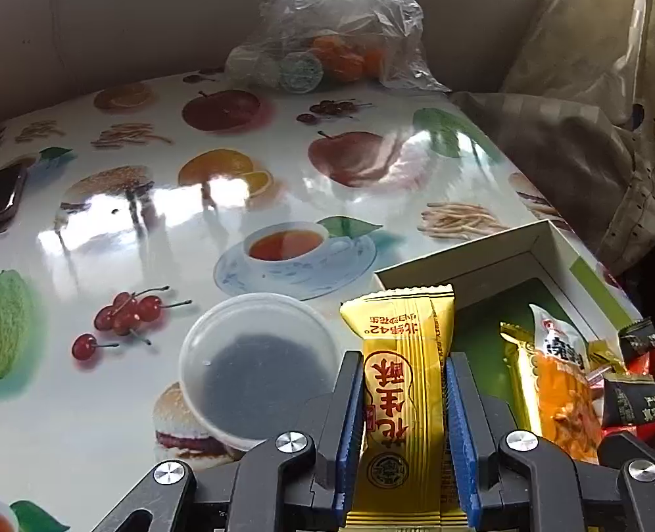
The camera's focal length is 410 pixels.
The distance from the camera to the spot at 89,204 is 29 cm.
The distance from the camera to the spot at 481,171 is 35 cm.
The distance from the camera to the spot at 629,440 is 10 cm.
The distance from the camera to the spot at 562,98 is 55 cm.
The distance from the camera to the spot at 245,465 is 8 cm.
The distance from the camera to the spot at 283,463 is 8 cm.
